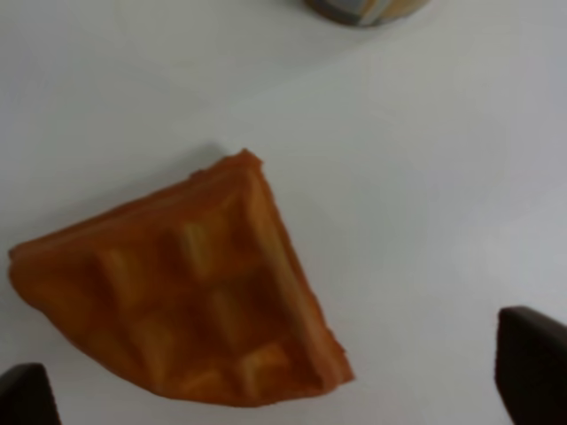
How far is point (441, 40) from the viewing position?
19.2 cm

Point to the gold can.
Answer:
(365,8)

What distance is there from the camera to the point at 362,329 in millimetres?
189

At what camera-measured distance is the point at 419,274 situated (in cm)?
19.2

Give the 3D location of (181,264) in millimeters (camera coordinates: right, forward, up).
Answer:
(-29, 155, -16)

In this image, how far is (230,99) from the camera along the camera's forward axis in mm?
182

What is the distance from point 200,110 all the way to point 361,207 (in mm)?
65

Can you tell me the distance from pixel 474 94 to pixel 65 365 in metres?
0.17

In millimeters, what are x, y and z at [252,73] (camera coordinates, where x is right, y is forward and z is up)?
(-10, 183, 46)

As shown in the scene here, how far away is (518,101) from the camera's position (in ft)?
0.65

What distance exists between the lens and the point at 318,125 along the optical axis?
186mm

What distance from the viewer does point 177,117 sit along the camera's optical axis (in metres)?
0.18

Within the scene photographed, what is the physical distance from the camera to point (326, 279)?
7.37 inches

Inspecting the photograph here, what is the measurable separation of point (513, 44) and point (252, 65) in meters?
0.10

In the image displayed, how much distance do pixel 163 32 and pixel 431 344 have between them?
0.14m
